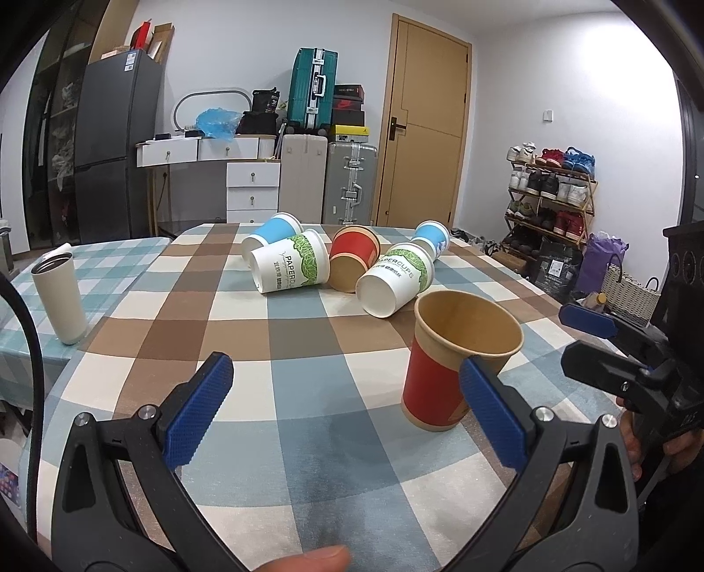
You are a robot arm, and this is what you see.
[INFO] the spot at (453, 85) → the spot at (286, 111) length (m): 1.95
[INFO] distance from the spot at (157, 198) to the spot at (279, 316) (m): 2.33
[INFO] measured depth of the spot at (157, 198) (m): 1.87
[INFO] the spot at (279, 316) z-depth (m): 0.33
